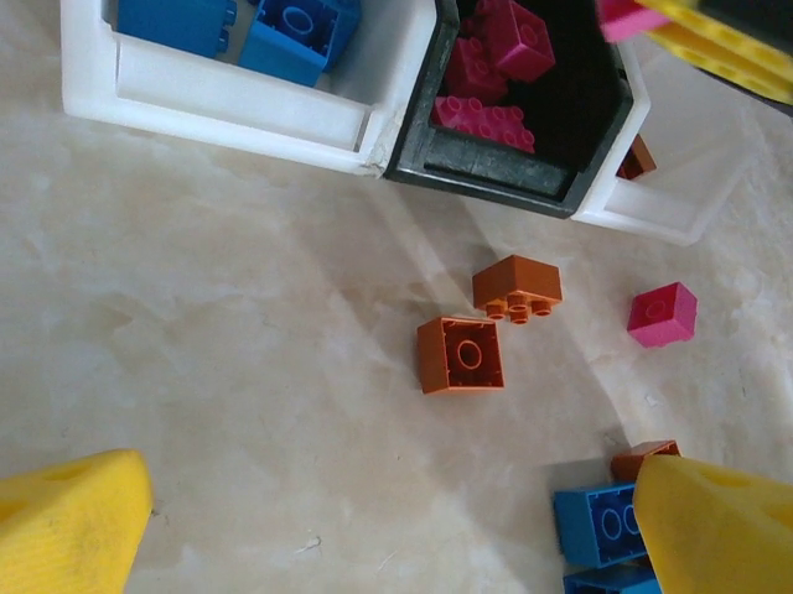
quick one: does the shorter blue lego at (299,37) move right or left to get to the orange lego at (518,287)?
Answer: Right.
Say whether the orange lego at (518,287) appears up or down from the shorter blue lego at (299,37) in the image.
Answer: Down.
